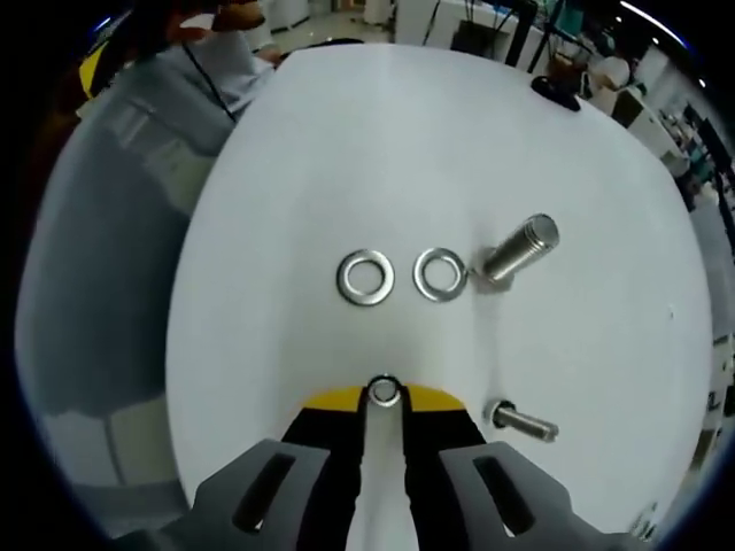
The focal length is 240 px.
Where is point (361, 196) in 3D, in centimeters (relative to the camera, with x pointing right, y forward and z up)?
(-1.1, 16.9, 6.0)

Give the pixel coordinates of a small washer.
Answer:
(385, 392)

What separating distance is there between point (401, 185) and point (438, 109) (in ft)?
0.41

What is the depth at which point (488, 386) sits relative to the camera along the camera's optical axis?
13.0 centimetres

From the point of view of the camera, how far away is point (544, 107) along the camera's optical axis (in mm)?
231

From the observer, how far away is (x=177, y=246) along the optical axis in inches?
6.73

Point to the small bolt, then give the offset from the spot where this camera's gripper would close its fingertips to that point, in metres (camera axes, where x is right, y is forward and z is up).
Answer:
(523,424), offset (0.068, -0.038, -0.009)

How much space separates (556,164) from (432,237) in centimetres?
18.9

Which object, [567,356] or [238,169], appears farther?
[238,169]

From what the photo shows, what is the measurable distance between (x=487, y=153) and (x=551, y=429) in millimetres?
218

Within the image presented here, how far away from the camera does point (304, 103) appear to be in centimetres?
21.1

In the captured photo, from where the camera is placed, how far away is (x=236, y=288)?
0.15m

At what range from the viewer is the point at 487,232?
161 mm

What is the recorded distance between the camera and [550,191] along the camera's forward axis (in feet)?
0.58

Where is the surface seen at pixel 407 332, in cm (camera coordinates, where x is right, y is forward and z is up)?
(1.8, 14.1, -3.1)

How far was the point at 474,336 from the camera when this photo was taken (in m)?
0.14

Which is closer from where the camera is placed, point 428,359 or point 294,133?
point 428,359

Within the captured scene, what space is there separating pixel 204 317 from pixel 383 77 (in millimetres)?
324

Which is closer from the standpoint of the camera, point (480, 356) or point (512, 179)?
point (480, 356)
